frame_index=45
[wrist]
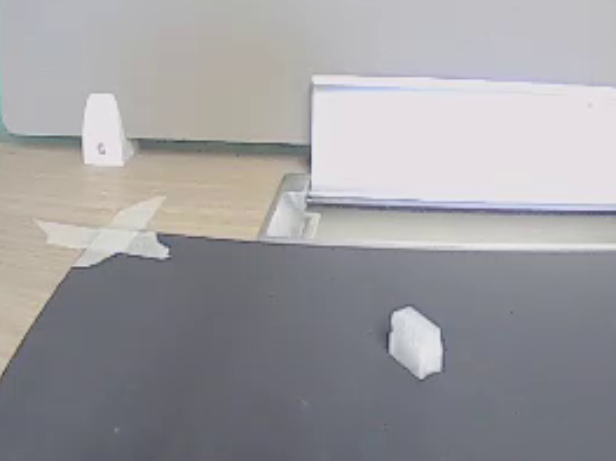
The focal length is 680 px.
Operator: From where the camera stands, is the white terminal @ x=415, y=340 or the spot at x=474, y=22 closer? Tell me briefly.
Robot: The white terminal @ x=415, y=340 is nearer.
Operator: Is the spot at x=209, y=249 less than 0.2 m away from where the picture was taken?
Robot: No
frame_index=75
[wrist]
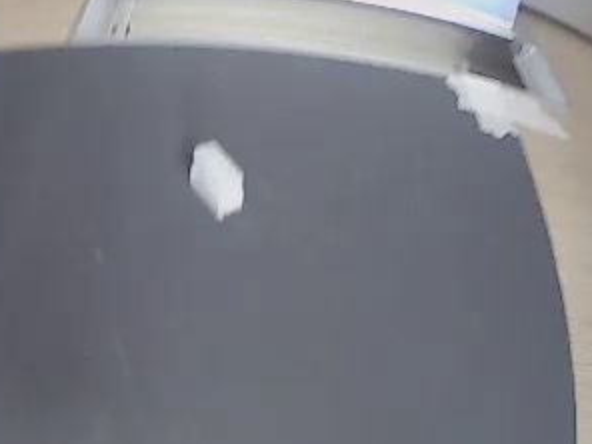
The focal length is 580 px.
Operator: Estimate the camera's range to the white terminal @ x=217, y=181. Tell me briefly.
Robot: 0.238 m from the camera.
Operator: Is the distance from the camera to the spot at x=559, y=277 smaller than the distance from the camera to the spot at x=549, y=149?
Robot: Yes
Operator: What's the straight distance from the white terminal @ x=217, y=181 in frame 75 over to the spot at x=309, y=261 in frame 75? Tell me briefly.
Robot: It comes to 0.052 m.
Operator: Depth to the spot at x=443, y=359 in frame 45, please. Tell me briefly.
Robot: About 0.300 m.
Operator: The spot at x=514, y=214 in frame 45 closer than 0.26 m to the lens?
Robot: No
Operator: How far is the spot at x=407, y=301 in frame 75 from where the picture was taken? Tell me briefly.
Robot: 0.244 m.
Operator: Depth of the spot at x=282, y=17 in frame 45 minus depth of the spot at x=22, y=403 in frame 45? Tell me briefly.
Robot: The spot at x=282, y=17 in frame 45 sits 0.215 m further back.
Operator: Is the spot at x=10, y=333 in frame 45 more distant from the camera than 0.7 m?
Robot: No
